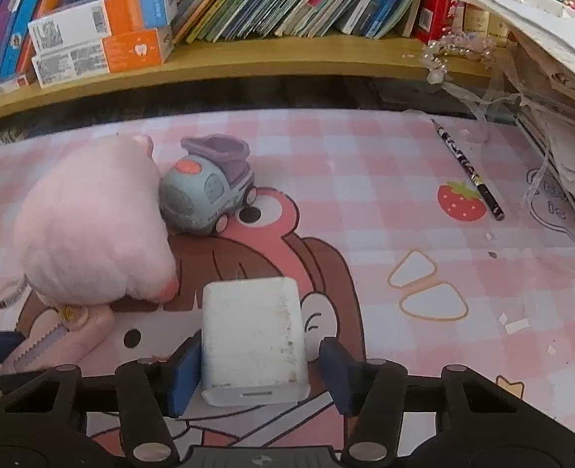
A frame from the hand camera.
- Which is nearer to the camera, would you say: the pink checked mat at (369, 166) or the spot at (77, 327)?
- the spot at (77, 327)
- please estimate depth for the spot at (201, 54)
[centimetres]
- It's 32.3 centimetres away.
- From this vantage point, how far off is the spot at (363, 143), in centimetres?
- Approximately 28.0 centimetres.
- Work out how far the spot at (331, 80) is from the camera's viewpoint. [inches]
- Looks like 18.7 inches.
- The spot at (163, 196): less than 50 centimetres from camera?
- Yep.
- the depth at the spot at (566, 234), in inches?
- Maybe 8.6 inches.
